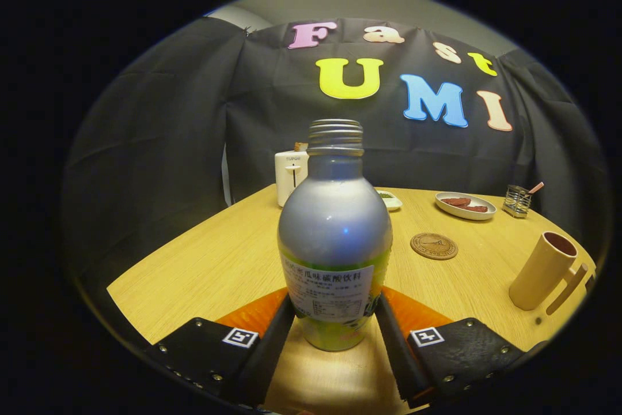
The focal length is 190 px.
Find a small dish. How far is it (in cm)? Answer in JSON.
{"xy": [391, 200], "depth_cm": 49.9}
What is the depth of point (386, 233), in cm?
9.2
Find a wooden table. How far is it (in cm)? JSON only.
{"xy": [204, 271], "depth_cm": 21.6}
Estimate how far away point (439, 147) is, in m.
0.713
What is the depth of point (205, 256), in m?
0.250
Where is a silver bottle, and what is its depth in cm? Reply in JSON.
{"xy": [335, 230], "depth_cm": 8.0}
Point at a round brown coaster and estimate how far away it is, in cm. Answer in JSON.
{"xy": [433, 246], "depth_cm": 29.1}
